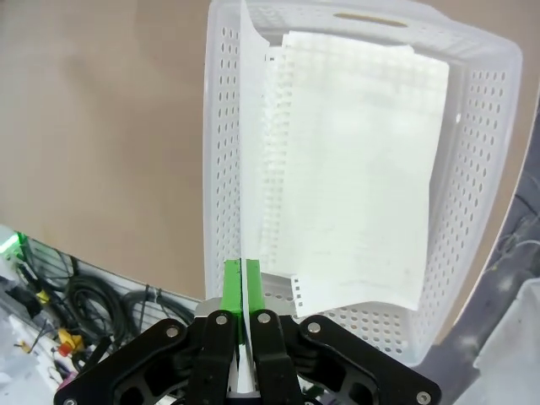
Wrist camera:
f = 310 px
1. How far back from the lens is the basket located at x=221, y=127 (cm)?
21.9 cm
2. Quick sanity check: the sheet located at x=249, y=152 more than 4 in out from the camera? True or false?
true
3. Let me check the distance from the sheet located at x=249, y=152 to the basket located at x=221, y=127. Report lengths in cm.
4.6 cm
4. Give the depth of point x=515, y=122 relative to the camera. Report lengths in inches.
8.4 in
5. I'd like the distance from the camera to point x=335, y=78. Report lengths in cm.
23.5 cm
